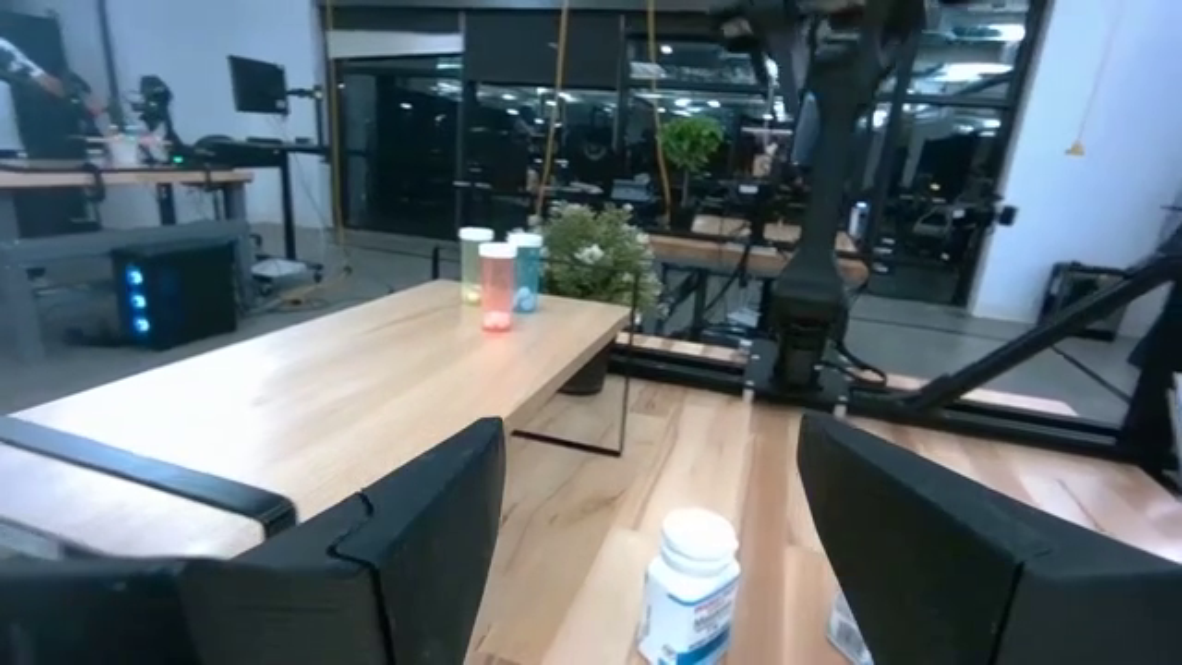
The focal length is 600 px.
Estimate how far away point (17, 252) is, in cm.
230.6
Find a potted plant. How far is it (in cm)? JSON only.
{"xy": [597, 270], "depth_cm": 63.0}
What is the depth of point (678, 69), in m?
3.999
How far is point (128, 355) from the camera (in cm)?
256.7
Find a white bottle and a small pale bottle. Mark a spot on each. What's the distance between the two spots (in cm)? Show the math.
White bottle: pixel (691, 580), depth: about 31.6 cm
Small pale bottle: pixel (473, 233), depth: about 48.9 cm
Offset across the image: about 26.2 cm
Depth offset = 48.9 - 31.6 = 17.3 cm
Straight-line distance = sqrt(offset across the image^2 + depth offset^2) = sqrt(26.2^2 + 17.3^2) = 31.4 cm
